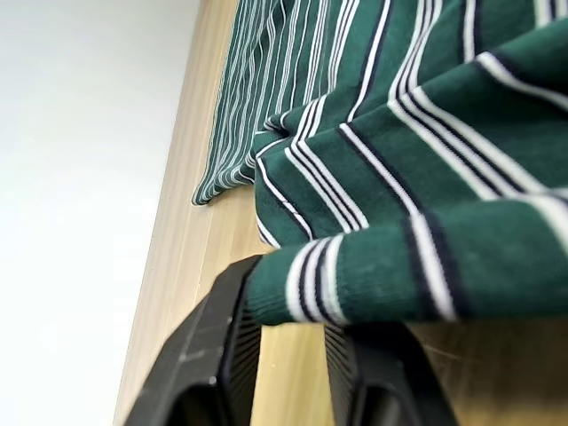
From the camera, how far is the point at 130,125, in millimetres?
about 621 millimetres

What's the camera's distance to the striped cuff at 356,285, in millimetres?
about 58 millimetres

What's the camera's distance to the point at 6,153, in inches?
about 20.0 inches

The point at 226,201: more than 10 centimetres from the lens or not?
yes

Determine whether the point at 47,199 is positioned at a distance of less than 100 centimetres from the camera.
yes

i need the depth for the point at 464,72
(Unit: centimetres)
about 6.5 centimetres

